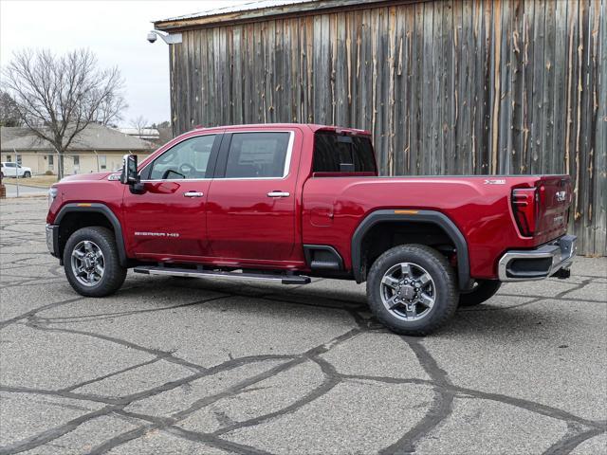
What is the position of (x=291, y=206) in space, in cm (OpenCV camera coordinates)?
(-11, -20, 653)

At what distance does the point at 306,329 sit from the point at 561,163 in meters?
6.49

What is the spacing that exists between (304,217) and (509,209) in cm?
192

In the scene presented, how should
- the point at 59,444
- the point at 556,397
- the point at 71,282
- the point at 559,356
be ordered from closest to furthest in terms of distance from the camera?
the point at 59,444, the point at 556,397, the point at 559,356, the point at 71,282

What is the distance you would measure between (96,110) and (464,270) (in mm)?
61138

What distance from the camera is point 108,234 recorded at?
7.77 metres

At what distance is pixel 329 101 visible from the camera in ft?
41.7

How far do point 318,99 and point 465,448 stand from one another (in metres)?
9.87

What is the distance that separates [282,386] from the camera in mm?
4660

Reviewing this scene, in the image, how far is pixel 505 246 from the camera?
560cm

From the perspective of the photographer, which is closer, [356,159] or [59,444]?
[59,444]

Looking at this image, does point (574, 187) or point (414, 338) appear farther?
point (574, 187)

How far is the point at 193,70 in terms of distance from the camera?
14.2 m

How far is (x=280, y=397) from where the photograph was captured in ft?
14.6

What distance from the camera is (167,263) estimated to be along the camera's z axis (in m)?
7.46

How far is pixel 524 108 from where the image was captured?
11.1m

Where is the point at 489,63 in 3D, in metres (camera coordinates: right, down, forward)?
(3.09, -2.71, 11.25)

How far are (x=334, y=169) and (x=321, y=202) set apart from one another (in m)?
0.79

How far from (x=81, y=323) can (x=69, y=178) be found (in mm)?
2213

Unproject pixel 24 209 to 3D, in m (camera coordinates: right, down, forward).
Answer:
(-9.09, -0.57, 22.12)

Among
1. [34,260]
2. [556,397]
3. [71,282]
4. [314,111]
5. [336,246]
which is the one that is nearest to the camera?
[556,397]

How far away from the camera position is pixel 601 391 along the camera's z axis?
4.57 metres
